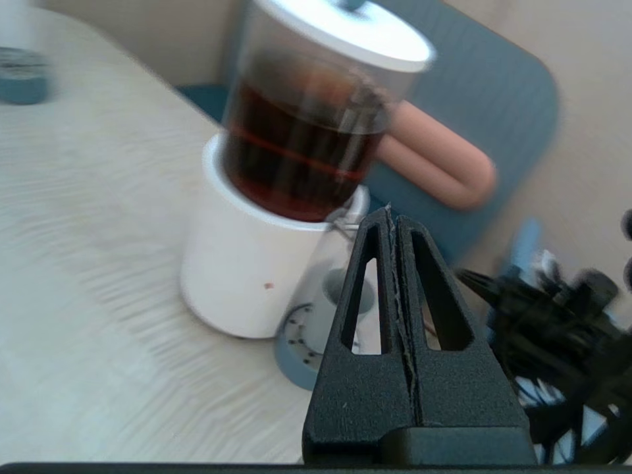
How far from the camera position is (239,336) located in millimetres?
644

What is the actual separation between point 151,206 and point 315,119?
18.26 inches

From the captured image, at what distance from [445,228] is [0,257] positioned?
4.122ft

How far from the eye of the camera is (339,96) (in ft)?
1.384

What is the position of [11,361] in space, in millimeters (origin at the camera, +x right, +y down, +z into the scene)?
(-357, 146, 526)

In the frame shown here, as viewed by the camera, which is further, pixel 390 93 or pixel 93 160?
pixel 93 160

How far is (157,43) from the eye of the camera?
1472 millimetres

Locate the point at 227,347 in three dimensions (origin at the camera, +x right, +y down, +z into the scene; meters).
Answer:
(-0.126, 0.160, 0.627)

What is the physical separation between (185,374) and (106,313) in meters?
0.140

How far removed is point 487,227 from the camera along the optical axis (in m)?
1.408

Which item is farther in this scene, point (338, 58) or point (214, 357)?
point (214, 357)

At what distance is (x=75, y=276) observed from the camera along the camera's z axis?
0.636 meters

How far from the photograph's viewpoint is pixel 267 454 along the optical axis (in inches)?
20.98

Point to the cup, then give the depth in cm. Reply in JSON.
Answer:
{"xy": [322, 309], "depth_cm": 54.6}

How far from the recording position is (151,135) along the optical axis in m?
0.942

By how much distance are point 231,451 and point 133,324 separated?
0.221 m

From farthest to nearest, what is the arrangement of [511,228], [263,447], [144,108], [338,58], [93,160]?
[511,228]
[144,108]
[93,160]
[263,447]
[338,58]

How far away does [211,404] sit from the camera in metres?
0.560
